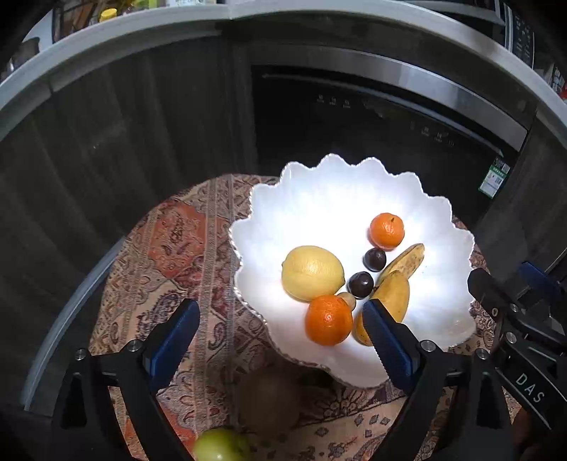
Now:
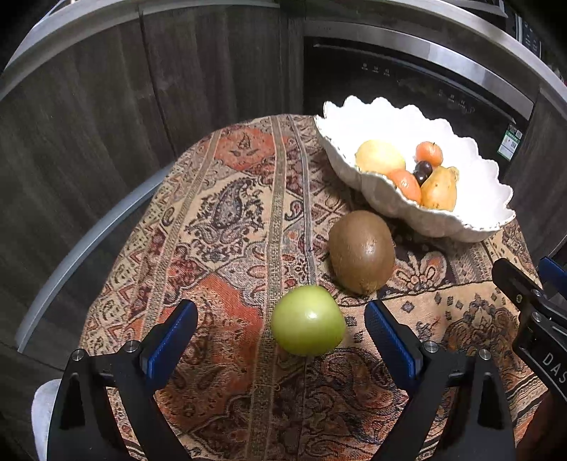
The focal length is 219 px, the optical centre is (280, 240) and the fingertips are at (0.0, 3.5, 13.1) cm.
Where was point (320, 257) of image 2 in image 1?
[238, 389]
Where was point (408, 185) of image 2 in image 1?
[333, 322]
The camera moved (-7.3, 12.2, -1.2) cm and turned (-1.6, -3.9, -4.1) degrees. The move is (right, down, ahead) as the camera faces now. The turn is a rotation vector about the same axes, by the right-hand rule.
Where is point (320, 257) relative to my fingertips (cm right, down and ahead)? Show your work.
Same point in image 1: (238, 389)
Lens distortion: too large to triangulate
Depth ≈ 19.1 cm
Right of the camera = (x - centre x) × depth / focal length = (320 - 280) × 19.1 / 219 = 3.5 cm
Down from the camera = (y - centre y) × depth / focal length = (257 - 240) × 19.1 / 219 = 1.5 cm
Offset = (right, down, depth) - fingertips = (3.5, 1.5, 19.1) - (0.0, 3.5, 13.1) = (3.5, -2.0, 6.0) cm
Is that point where the fingertips would close? no
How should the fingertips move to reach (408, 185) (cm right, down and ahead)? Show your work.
Same point in image 1: (333, 322)
Lens distortion: too large to triangulate
Depth ≈ 18.1 cm
Right of the camera ≈ 12.4 cm
Down from the camera ≈ -5.4 cm
Offset = (right, down, depth) - fingertips = (12.4, -5.4, 18.1) - (0.0, 3.5, 13.1) = (12.4, -8.9, 5.0) cm
Is that point where the fingertips would close? no
